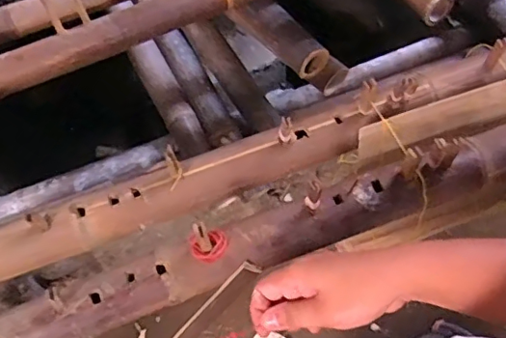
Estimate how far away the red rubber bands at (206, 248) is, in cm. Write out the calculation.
Edge pixels: (189, 246), (228, 246)
Real size ≈ 4.5 cm
Size in the image = 228 - 189 = 39 px
Focal length ≈ 540 px
Distance from the camera = focal length × real size / size in the image = 540 × 4.5 / 39 = 62.3 cm
